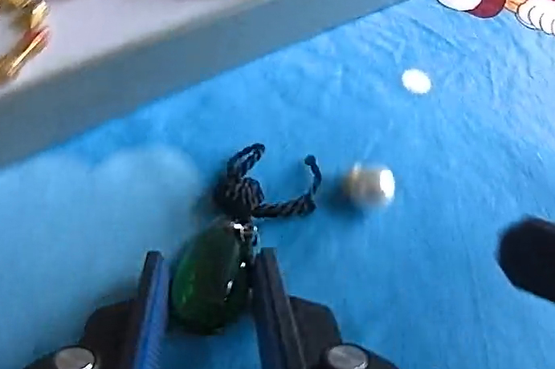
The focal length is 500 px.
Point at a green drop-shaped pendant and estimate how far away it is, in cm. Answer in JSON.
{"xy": [210, 275], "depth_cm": 12.2}
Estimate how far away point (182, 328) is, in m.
0.120
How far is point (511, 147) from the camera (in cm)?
15.9
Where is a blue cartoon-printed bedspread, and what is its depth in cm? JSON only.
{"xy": [495, 72], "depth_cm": 18.4}
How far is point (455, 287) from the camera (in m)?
0.126
